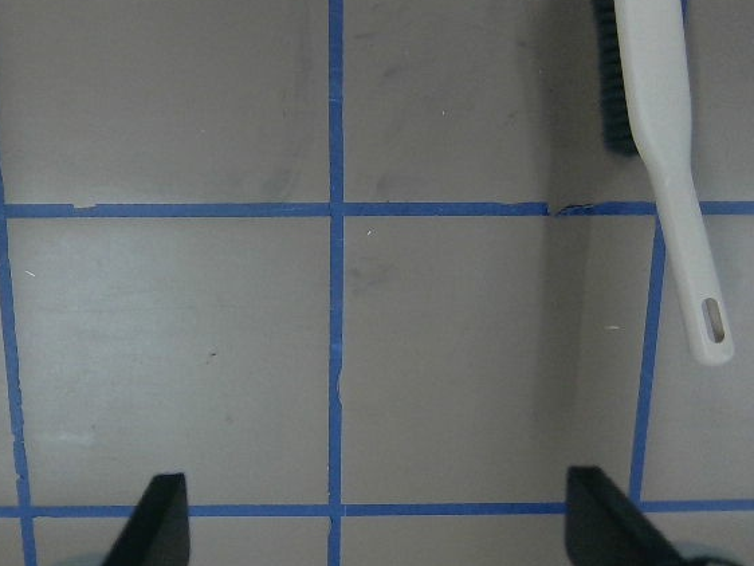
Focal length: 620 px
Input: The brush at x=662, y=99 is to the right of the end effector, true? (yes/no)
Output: yes
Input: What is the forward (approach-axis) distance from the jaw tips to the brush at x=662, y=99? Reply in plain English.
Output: Only counting the approach direction, the brush at x=662, y=99 is forward of the fingertip plane by 24 cm.
